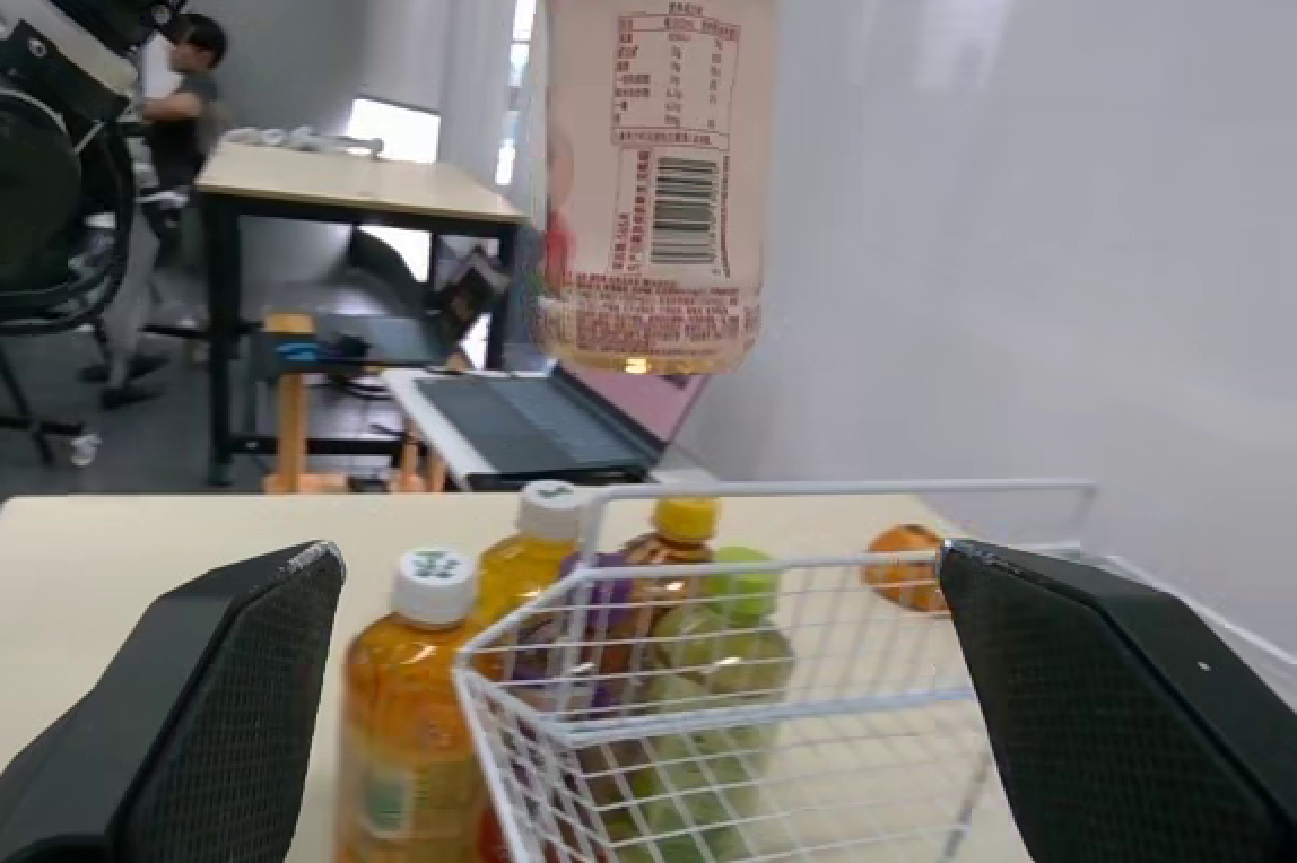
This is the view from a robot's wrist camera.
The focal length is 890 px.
Input: Would a depth camera at this viewpoint give the laptop a greater depth reading than the cap at pixel column 434, row 583? Answer in JSON.
Output: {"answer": "yes"}
Input: If a loop walks image rows from top to bottom, which of the cap at pixel column 434, row 583 or the laptop does it hit last? Answer in JSON.
Output: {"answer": "the cap"}
Input: In a depth visualization where nearer surfaces are drawn brighter, which would appear darker, the cap at pixel column 434, row 583 or the laptop? Answer in JSON.
Output: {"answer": "the laptop"}
